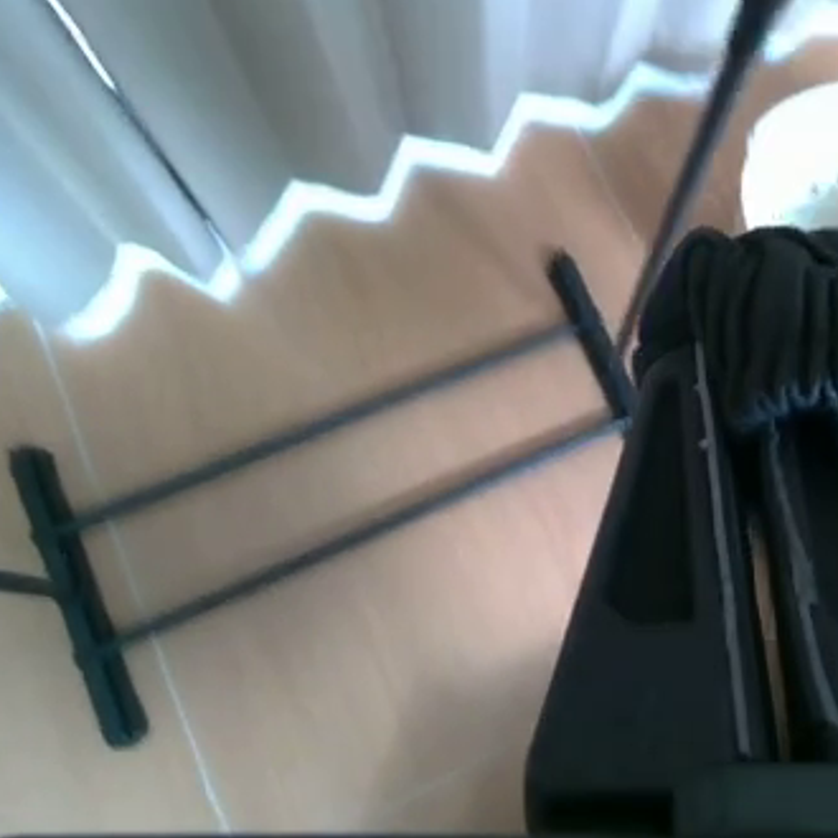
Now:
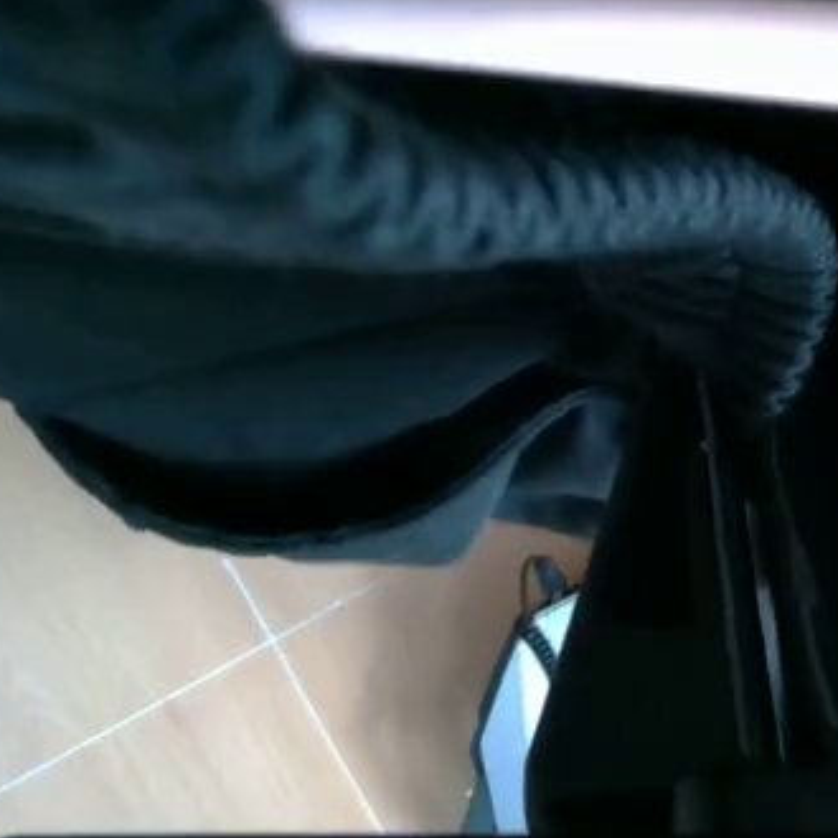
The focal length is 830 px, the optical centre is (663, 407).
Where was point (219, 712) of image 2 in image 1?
out of view
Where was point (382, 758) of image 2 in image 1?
out of view
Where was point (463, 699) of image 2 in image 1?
out of view
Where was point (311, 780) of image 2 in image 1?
out of view
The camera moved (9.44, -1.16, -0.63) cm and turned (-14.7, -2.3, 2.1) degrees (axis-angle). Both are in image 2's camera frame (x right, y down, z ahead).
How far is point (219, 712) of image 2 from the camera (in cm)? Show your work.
In image 1: out of view, so can't triangulate
Depth ~ 112.5 cm
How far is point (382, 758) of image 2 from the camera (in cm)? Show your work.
In image 1: out of view, so can't triangulate
Depth ~ 115.0 cm
